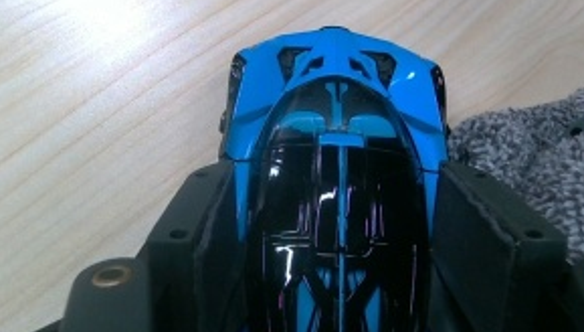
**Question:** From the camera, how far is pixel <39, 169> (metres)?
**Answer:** 0.143

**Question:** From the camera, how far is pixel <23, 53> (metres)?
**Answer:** 0.167

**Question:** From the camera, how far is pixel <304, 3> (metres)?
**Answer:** 0.187

